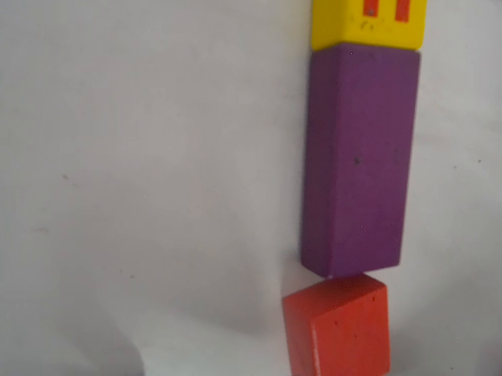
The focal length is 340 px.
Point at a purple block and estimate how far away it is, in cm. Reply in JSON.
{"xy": [362, 77], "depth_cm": 8.7}
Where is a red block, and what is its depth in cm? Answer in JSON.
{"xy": [335, 316], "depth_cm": 9.8}
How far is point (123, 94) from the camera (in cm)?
8.1
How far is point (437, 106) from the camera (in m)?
0.118
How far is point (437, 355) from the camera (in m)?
0.143
